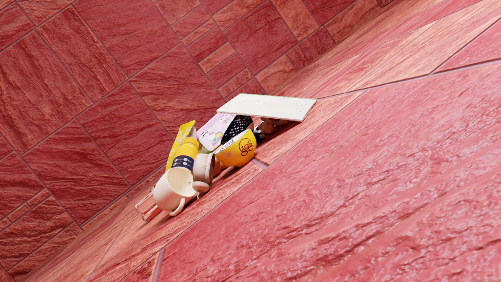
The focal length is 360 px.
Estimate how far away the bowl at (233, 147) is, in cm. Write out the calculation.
Endpoints: (219, 160), (254, 136)
Physical size ≈ 11.5 cm
Apparent size = √((254 − 219)² + (160 − 136)²) = 42 px
Depth = focal length × physical size ÷ apparent size = 360 × 11.5 ÷ 42 = 98.6 cm
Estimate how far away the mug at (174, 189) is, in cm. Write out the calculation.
Endpoints: (191, 173), (158, 207)
Physical size ≈ 12.5 cm
Apparent size = √((191 − 158)² + (207 − 173)²) = 47 px
Depth = focal length × physical size ÷ apparent size = 360 × 12.5 ÷ 47 = 95.7 cm
